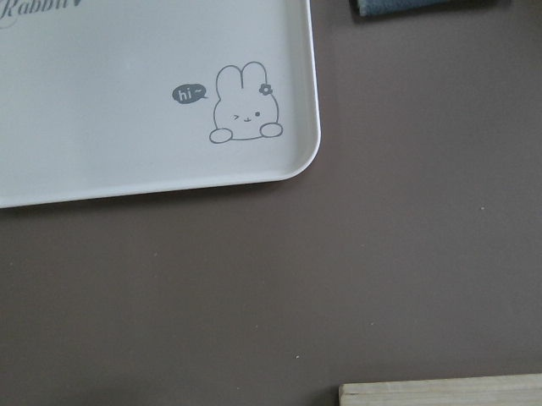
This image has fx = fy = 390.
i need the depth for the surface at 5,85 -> It's roughly 0.340m from the lens.
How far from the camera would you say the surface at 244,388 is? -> 0.311m.
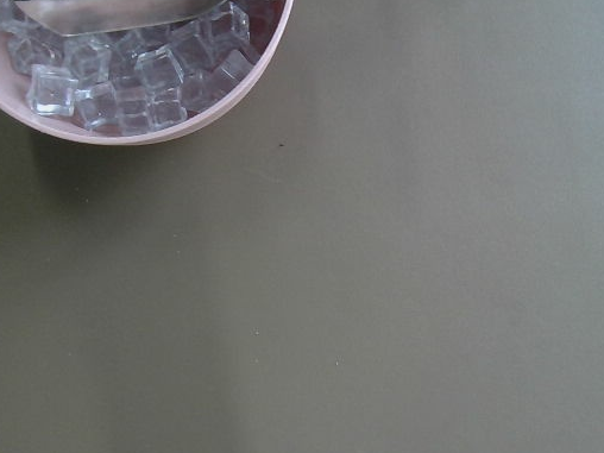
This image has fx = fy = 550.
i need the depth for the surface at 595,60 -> It's roughly 0.389m from the lens.
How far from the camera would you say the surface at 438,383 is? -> 0.376m.
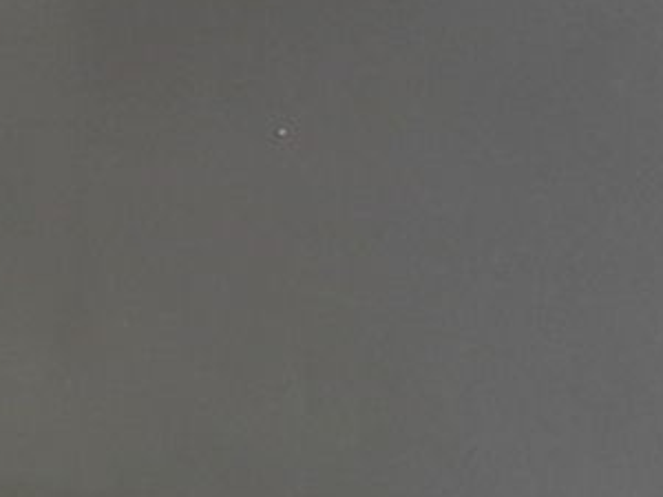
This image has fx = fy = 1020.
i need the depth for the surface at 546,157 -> It's roughly 0.294m from the lens.
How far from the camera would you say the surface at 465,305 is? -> 0.293m.
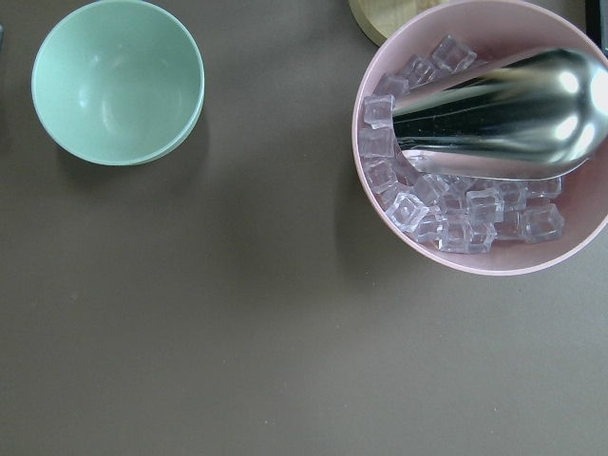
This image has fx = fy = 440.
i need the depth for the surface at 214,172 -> It's roughly 0.396m from the lens.
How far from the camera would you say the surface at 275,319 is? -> 0.387m.
